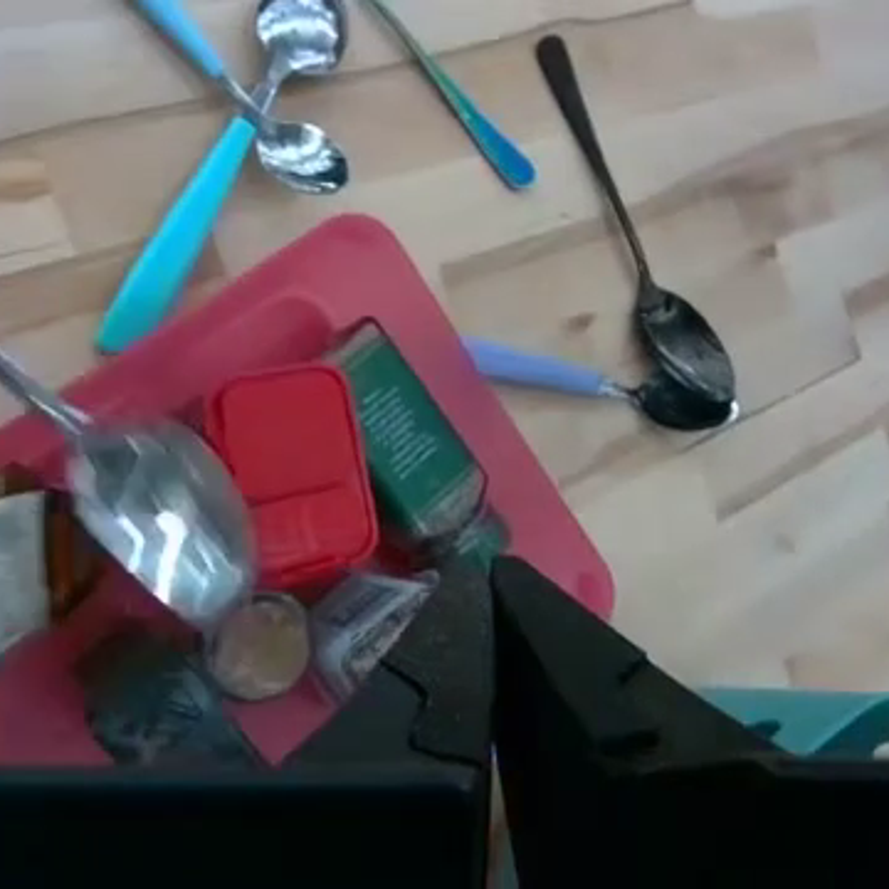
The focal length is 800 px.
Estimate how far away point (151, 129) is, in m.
0.315
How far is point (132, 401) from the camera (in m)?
0.246
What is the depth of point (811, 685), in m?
0.452
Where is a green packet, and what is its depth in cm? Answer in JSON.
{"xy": [430, 482], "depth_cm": 30.6}
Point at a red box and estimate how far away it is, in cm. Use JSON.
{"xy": [282, 423], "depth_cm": 24.3}
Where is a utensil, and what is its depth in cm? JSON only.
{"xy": [161, 507], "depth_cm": 21.0}
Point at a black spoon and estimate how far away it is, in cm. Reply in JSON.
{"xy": [682, 344], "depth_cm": 40.6}
